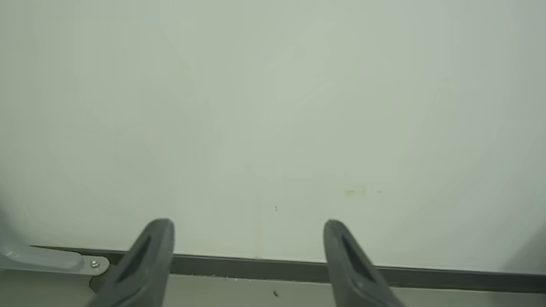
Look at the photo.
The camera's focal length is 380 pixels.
### Compare the depth of the spot at pixel (189, 87) and the spot at pixel (356, 267). Which is farther? Reply in plain English.
The spot at pixel (189, 87) is the farther one.

### Find the distance between the spot at pixel (256, 12) and the camera. Use inches. Reply in plain English.
19.6 inches.

### Find the distance between the spot at pixel (32, 35) and the camera. Use inches. Reply in plain English.
The camera is 19.6 inches from the spot at pixel (32, 35).

### Give me the range from the camera to the spot at pixel (46, 282). Use inches. Reply in plain English.
25.6 inches, roughly.

### Give me the depth of the spot at pixel (367, 117). Use inches. Reply in plain English.
The depth is 22.2 inches.

### The spot at pixel (256, 12) and the spot at pixel (189, 87): distance in inches? Reply in plain English.
Estimated: 5.2 inches.

### What's the camera's distance to the spot at pixel (451, 65) in inches? Reply in plain English.
That's 20.9 inches.

